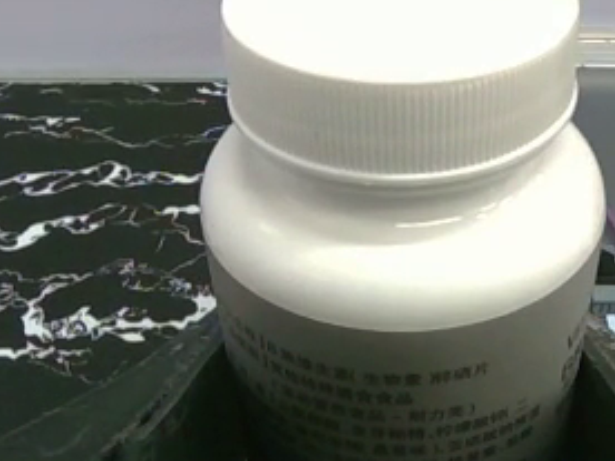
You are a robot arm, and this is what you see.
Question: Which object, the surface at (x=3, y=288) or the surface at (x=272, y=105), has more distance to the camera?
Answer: the surface at (x=3, y=288)

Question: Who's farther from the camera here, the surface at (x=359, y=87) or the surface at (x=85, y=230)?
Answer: the surface at (x=85, y=230)

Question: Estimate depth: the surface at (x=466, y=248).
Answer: 9.1 cm

